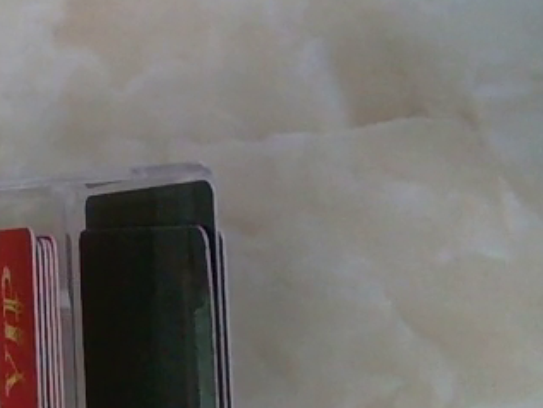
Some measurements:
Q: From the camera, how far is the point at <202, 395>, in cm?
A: It's 12 centimetres away.
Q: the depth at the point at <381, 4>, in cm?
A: Somewhere near 18 centimetres.
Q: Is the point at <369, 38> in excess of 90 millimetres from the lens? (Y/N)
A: Y.
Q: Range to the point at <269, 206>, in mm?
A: Somewhere near 185 millimetres.
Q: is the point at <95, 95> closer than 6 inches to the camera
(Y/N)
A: N.
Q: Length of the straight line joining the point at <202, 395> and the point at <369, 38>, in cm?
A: They're about 11 centimetres apart.
